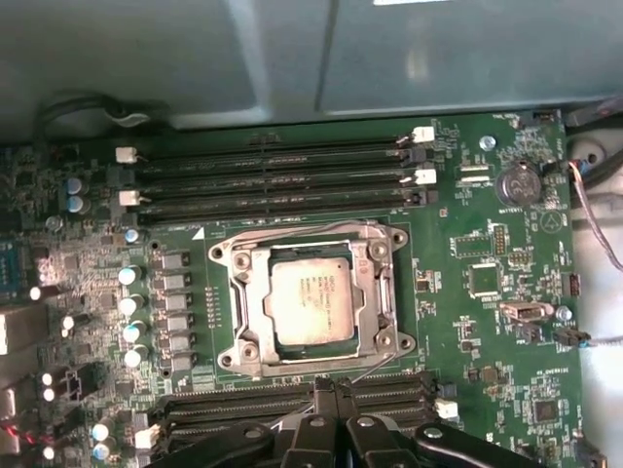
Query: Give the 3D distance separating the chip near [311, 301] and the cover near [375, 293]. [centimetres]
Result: 3.2 cm
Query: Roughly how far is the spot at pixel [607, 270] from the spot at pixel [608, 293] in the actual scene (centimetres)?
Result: 1.4 cm
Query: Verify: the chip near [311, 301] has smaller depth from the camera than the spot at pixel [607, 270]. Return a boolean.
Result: true
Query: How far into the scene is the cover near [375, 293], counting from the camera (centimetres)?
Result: 19.5 cm
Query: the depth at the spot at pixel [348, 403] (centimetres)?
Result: 13.3 cm
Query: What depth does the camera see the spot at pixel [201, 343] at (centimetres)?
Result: 19.9 cm
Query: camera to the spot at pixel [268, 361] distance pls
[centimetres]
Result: 19.4 cm
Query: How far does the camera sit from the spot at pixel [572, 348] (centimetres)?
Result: 20.8 cm
